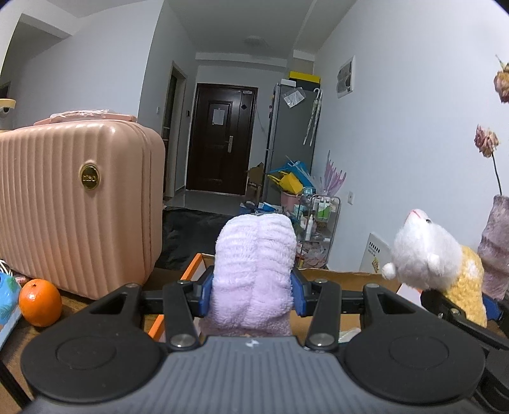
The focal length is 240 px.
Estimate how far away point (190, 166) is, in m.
4.446
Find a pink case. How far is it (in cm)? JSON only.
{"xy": [82, 186], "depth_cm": 20.5}
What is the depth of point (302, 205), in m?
2.103
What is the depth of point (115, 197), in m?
0.215
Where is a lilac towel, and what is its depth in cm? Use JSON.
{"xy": [251, 301], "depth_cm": 11.8}
